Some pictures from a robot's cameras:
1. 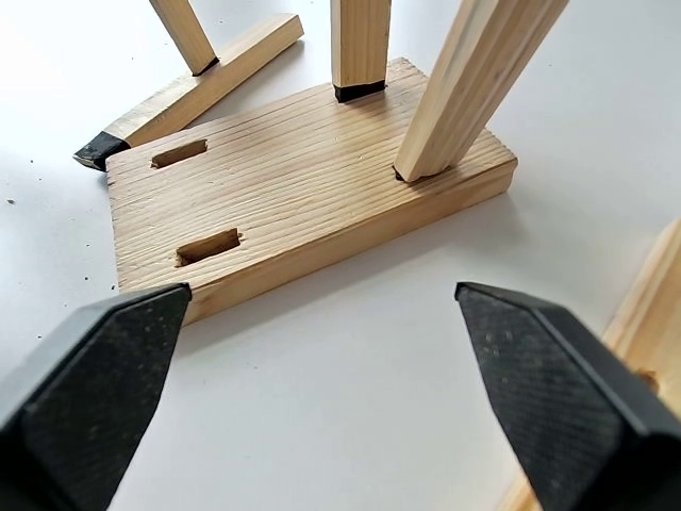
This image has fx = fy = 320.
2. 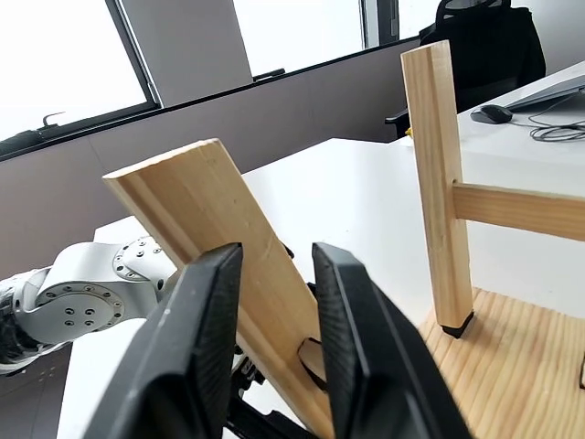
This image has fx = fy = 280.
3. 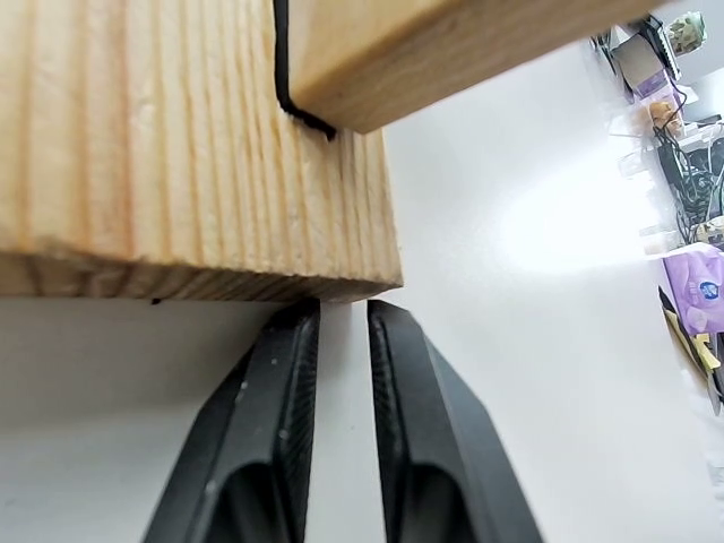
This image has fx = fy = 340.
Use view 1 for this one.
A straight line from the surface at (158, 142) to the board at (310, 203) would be 0.13 meters long.
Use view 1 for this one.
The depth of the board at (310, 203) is 0.18 meters.
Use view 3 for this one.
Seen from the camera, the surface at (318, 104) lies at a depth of 0.07 meters.
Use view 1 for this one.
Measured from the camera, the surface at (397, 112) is 0.21 meters away.
